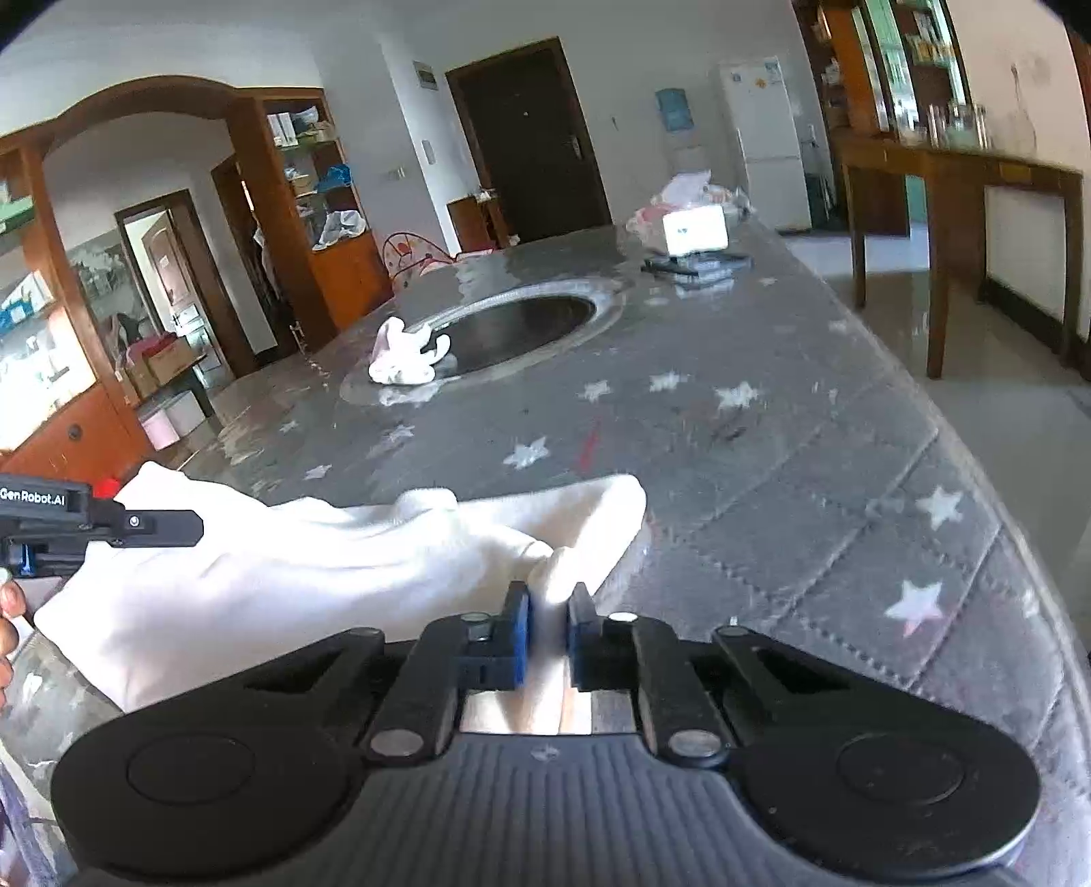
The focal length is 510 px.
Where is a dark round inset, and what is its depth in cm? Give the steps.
Location: (498, 333)
Opposite edges: (450, 350), (593, 303)
Span in pixels = √((593 - 450)² + (350 - 303)²) = 151 px
Physical span ≈ 15.5 cm
Distance = focal length · physical span / span in pixels = 510 · 15.5 / 151 = 52.4 cm
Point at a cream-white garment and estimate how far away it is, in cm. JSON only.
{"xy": [153, 623], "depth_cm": 15.5}
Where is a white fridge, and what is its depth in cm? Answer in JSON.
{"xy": [755, 93], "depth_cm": 268.8}
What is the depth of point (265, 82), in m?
2.273
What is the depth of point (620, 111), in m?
3.395
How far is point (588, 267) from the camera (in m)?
0.649
